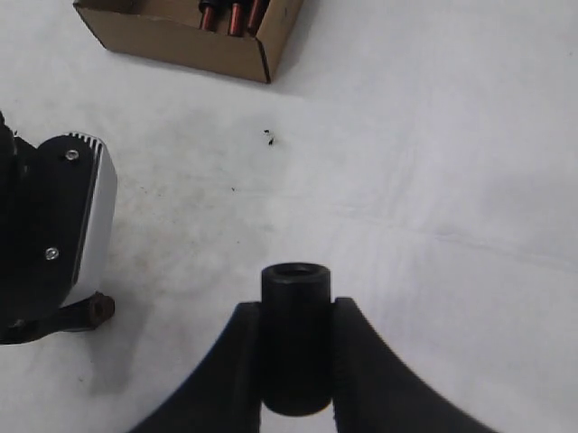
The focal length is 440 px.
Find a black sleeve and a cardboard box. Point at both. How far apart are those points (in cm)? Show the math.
Black sleeve: pixel (295, 333), depth: about 10.4 cm
Cardboard box: pixel (193, 40), depth: about 30.8 cm
Gap across the image: about 15.6 cm
Depth gap = 30.8 - 10.4 = 20.4 cm
Straight-line distance = sqrt(gap across the image^2 + depth gap^2) = sqrt(15.6^2 + 20.4^2) = 25.7 cm
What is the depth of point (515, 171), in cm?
29.0
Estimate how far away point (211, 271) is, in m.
0.290
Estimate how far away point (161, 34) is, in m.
0.312
